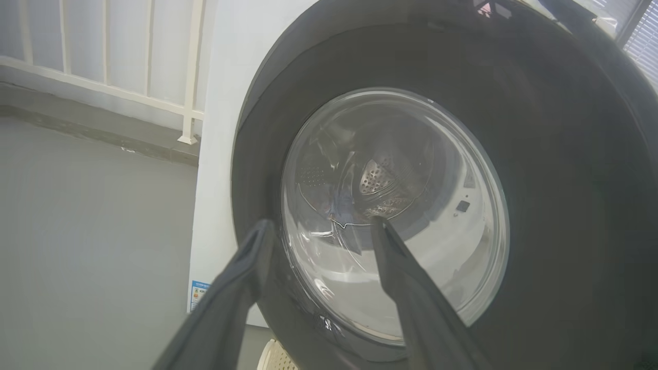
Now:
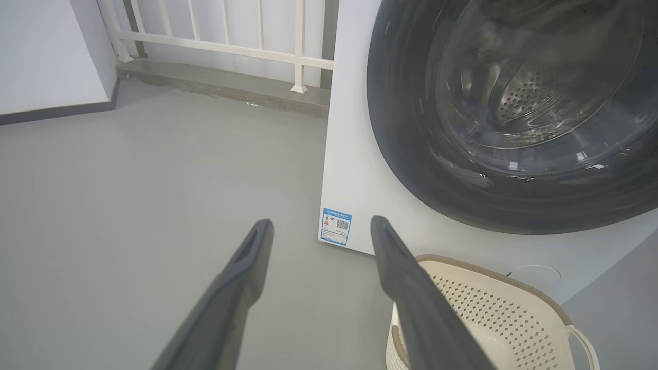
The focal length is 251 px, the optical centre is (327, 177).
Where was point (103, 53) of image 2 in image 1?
out of view
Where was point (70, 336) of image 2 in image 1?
out of view
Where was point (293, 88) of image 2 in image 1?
[180, 138]
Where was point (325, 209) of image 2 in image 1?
[194, 282]
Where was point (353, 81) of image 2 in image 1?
[219, 166]
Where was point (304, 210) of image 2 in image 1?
[173, 279]
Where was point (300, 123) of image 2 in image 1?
[184, 176]
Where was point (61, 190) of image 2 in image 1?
out of view
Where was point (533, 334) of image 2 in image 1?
out of view
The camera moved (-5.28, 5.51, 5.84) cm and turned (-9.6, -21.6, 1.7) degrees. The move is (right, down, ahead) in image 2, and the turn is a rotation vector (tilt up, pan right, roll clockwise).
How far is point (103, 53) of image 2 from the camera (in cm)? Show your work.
Same point in image 1: out of view, so can't triangulate
Depth by eye ≈ 101.8 cm
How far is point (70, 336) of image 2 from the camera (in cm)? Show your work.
Same point in image 1: out of view, so can't triangulate
Depth by eye ≈ 36.2 cm
